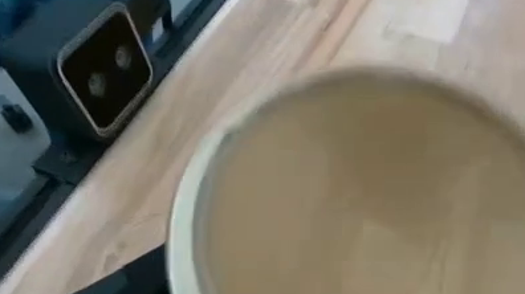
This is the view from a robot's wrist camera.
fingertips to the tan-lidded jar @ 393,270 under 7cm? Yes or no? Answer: Yes.
